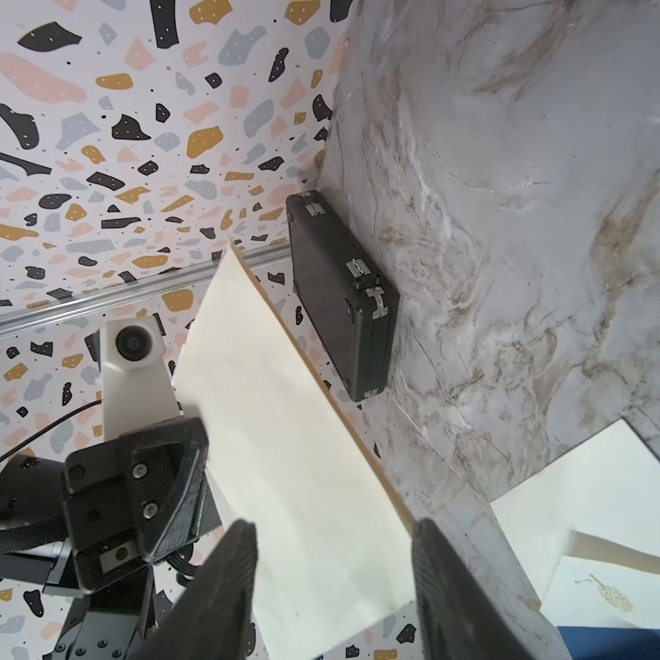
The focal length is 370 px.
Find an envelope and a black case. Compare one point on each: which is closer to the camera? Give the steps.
Envelope: pixel (271, 427), depth ≈ 13.8 cm
Black case: pixel (340, 292), depth ≈ 50.7 cm
Comparison: 13.8 < 50.7
Closer: envelope
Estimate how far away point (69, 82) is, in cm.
38.1
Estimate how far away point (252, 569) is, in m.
0.094
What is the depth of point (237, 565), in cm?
8.1
